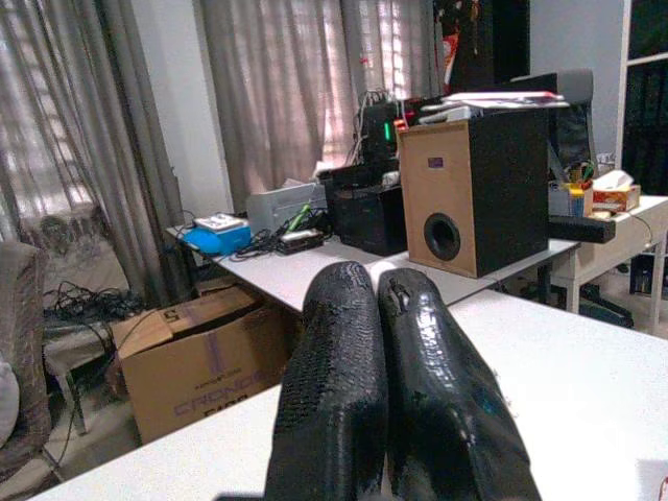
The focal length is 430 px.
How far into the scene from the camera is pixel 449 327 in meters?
0.072

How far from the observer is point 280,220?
1.414 meters

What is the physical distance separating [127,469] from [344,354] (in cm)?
58.0

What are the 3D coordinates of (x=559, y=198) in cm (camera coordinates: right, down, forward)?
(59.7, -14.3, 113.4)

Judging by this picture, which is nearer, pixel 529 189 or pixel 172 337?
pixel 529 189

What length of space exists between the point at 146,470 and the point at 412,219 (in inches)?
29.79

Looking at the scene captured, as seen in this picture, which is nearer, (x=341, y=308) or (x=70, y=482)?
(x=341, y=308)

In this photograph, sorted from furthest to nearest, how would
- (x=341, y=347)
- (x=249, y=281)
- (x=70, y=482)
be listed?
(x=249, y=281) > (x=70, y=482) > (x=341, y=347)

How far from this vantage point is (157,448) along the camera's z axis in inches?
21.75

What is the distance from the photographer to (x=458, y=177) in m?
0.882

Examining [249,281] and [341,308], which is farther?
[249,281]

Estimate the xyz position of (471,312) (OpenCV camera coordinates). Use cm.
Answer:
(25.3, 11.3, 80.1)

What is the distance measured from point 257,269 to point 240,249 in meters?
0.195

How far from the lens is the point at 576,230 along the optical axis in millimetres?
1057

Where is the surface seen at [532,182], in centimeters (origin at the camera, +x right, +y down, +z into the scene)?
(43.5, -15.6, 94.3)

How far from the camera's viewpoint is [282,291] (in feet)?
3.303

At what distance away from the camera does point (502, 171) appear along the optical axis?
2.914ft

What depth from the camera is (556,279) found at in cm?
112.1

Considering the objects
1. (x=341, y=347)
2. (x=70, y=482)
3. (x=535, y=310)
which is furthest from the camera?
(x=535, y=310)

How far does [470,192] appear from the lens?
868 mm

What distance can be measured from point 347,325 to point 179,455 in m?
0.557

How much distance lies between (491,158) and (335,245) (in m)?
0.571
